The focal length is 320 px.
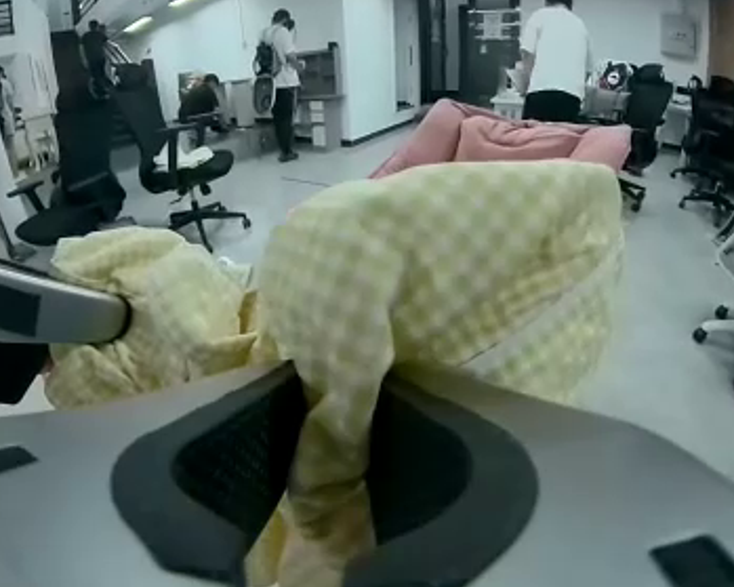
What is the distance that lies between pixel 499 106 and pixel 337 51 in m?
2.299

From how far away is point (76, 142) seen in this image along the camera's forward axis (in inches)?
49.08

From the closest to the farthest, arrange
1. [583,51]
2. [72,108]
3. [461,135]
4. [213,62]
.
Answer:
[461,135]
[72,108]
[583,51]
[213,62]

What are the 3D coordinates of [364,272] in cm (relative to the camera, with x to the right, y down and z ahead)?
(0.0, -0.5, 7.9)

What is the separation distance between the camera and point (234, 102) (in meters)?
4.002

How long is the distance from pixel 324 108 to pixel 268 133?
100.4 centimetres

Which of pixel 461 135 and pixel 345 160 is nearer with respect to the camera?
pixel 461 135

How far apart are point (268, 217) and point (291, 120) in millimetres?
1662

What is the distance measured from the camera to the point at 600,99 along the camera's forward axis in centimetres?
284.2

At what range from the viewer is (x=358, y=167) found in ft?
10.237

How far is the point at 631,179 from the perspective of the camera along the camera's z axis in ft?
7.643

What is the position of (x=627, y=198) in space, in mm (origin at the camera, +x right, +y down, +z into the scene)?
(2341, -687, 2356)

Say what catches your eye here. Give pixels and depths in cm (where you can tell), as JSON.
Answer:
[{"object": "cloth", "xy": [358, 367]}, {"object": "chair", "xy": [495, 129], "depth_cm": 80.8}]

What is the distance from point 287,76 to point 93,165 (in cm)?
229.2

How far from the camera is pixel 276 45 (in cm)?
251.4

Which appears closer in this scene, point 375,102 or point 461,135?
point 461,135

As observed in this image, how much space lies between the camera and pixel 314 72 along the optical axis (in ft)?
10.751

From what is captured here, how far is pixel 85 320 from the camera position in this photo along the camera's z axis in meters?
0.130
